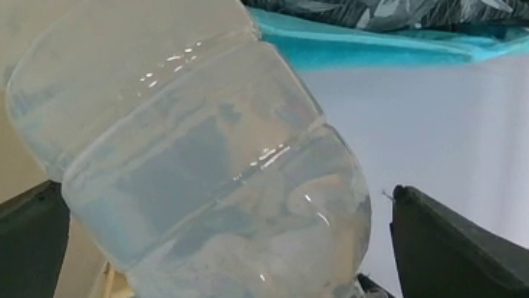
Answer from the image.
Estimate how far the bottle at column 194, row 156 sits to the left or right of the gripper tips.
Left: 0.6 cm.
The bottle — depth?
Approximately 11.5 cm.
